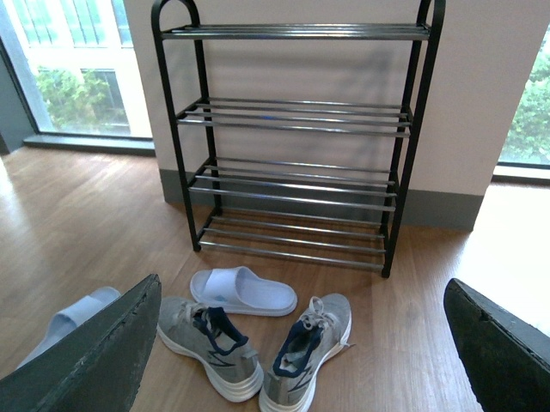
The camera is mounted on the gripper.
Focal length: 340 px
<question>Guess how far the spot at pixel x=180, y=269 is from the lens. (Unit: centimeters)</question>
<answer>86.4 cm</answer>
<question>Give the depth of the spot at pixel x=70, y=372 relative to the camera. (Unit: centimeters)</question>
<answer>6.2 cm</answer>
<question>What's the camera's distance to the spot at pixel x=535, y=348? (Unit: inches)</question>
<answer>2.8 in</answer>
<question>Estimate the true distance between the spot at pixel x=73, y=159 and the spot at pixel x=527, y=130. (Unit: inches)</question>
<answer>70.5 in</answer>
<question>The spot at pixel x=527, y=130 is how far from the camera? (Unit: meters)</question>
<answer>1.240 m</answer>
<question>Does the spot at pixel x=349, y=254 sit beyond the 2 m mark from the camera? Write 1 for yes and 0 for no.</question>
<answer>0</answer>
